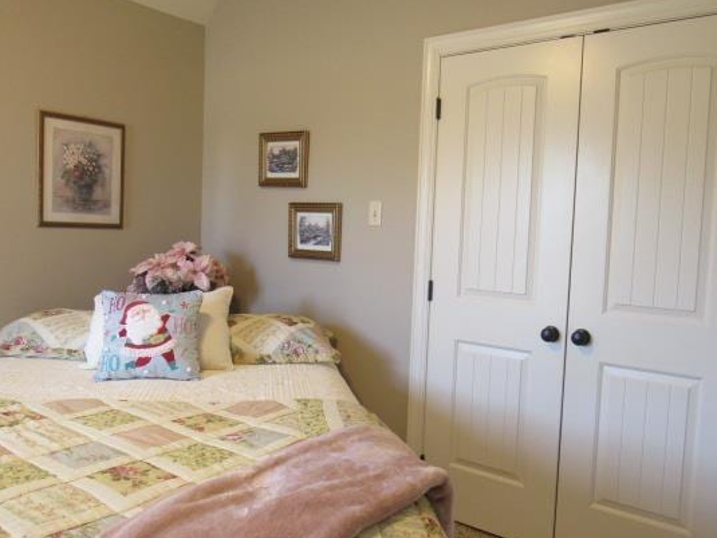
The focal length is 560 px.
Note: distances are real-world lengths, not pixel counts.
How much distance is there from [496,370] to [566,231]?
0.63m

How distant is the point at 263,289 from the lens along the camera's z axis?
2959mm

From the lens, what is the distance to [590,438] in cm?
208

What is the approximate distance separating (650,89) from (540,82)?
1.27ft

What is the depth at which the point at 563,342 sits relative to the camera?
6.97ft

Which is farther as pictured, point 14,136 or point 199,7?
point 199,7

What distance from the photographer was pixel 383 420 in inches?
102

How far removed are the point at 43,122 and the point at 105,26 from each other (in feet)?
1.92

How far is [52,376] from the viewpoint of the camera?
201 centimetres

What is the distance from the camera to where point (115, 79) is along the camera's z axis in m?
2.78

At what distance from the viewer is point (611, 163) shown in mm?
2000

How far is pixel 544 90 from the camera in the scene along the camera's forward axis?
212cm

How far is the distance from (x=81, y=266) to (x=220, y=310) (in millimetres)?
885

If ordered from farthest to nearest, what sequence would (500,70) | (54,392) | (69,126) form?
(69,126)
(500,70)
(54,392)

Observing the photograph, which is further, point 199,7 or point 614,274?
point 199,7

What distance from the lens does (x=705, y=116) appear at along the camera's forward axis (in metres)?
1.84

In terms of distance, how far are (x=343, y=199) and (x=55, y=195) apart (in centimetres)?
133

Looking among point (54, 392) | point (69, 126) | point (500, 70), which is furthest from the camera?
point (69, 126)

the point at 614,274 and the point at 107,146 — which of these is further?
the point at 107,146

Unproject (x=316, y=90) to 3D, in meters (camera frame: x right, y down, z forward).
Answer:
(-0.20, -0.86, 2.71)

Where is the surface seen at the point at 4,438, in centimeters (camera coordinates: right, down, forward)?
(-92, 44, 145)

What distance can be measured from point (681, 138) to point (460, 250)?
882 mm

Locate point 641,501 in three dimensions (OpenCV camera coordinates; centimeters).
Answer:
(102, 83, 199)
